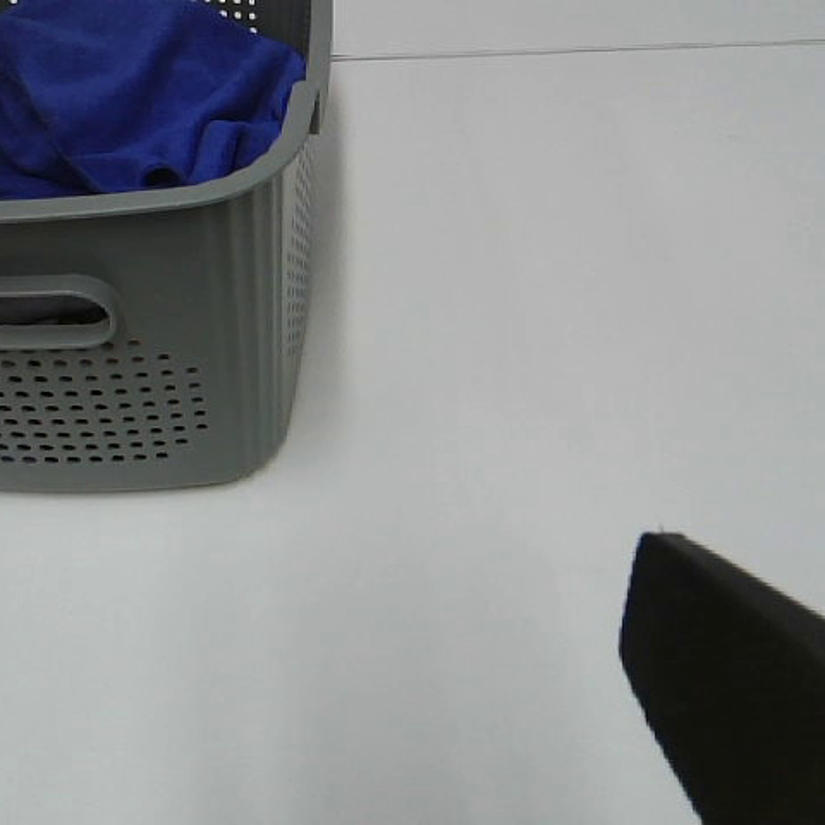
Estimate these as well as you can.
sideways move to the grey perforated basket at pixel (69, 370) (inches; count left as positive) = 3.3
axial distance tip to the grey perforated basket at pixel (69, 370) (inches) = 8.6
